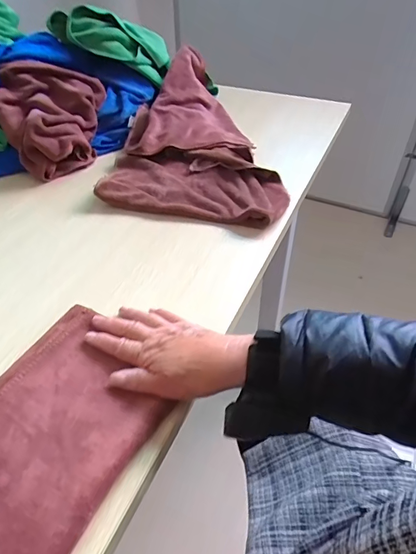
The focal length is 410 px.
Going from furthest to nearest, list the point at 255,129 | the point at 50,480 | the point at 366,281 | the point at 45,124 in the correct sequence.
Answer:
the point at 366,281 > the point at 255,129 > the point at 45,124 > the point at 50,480

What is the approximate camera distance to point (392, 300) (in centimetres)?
194.8

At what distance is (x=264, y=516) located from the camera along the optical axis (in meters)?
0.46

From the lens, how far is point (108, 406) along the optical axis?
371 millimetres

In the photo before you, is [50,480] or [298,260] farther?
[298,260]

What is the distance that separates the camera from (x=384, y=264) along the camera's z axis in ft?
6.43

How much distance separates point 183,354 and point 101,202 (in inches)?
14.40

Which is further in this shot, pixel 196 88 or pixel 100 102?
pixel 196 88

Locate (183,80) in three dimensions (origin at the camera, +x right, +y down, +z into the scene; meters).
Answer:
(-0.054, -0.430, 0.884)

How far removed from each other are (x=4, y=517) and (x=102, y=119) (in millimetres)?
717

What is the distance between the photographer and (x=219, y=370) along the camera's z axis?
0.35 metres

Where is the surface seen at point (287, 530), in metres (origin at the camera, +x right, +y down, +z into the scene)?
(0.083, 0.265, 0.426)

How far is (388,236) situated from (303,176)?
0.86 m

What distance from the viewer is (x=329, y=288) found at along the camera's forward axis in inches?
70.60

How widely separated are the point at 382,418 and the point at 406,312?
1.83m

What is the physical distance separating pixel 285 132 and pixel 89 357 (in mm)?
1030

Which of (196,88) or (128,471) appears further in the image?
(196,88)

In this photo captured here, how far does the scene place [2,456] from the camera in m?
0.34

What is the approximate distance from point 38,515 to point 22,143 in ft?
1.97

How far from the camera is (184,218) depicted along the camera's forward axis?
60.9 centimetres

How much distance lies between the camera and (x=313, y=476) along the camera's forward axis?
1.570 ft

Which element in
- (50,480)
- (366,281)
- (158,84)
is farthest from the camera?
(366,281)

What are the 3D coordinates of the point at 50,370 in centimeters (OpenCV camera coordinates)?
(-15.5, 9.2, 40.0)
